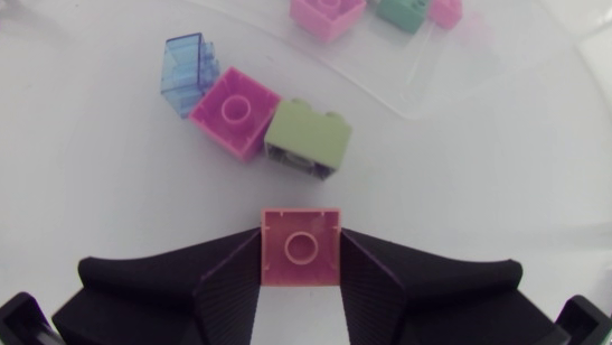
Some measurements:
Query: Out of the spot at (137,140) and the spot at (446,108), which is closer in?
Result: the spot at (137,140)
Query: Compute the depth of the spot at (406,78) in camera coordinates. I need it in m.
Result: roughly 0.143 metres
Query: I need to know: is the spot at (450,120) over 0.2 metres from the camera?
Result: no
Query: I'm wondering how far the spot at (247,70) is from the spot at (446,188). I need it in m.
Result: roughly 0.134 metres
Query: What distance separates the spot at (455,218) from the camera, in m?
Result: roughly 0.131 metres
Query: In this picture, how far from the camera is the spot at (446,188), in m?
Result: roughly 0.134 metres
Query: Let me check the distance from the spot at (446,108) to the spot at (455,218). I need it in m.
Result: roughly 0.070 metres
